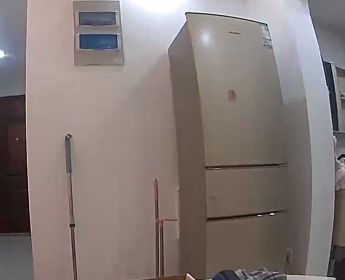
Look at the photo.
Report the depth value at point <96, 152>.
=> 176.7 centimeters
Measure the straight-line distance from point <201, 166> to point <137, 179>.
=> 49.6 centimeters
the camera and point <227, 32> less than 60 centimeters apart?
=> no
